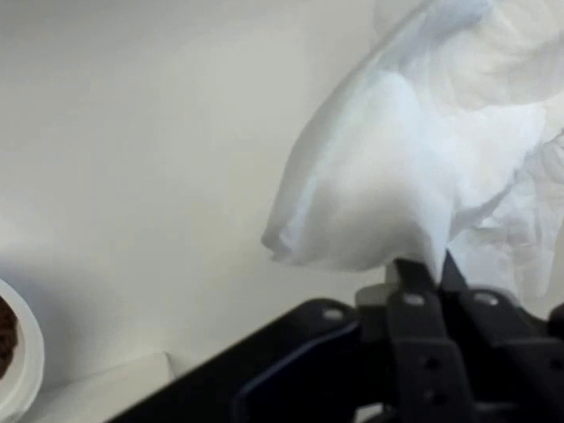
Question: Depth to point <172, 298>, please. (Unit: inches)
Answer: about 18.2 in

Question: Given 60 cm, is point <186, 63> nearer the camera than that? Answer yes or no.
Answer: yes

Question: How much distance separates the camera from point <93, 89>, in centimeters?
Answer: about 39.4 cm

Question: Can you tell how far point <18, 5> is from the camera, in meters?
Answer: about 0.368 m

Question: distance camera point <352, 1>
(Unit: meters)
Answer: about 0.419 m

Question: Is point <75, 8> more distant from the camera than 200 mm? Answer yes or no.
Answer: yes

